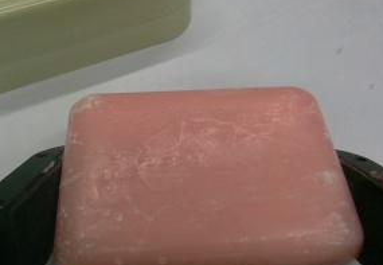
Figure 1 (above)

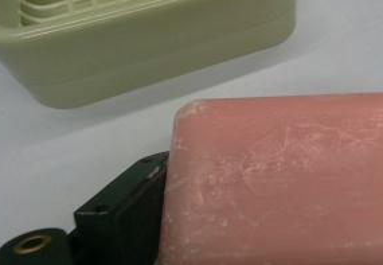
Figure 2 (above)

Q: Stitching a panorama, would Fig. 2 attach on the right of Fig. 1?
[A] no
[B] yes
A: A
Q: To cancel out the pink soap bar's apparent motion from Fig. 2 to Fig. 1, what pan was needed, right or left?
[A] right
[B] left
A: B
